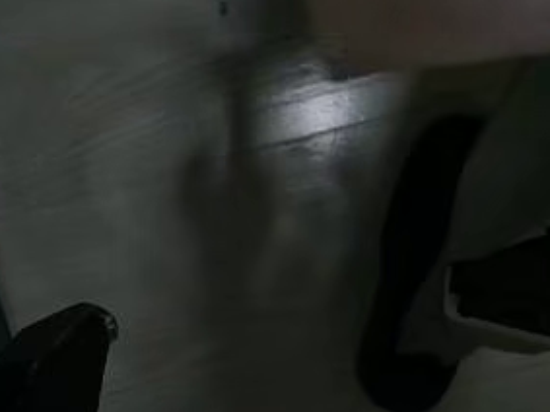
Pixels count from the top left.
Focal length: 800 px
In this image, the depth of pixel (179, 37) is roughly 56 centimetres.
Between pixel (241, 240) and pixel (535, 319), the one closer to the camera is pixel (535, 319).
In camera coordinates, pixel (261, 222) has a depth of 57 centimetres.
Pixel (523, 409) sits 58 centimetres from the camera.
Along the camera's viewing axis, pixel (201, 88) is 56 centimetres out.
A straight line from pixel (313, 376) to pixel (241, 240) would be 11 centimetres long.
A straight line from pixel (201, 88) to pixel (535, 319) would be 28 centimetres long.
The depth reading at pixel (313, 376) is 58 centimetres.
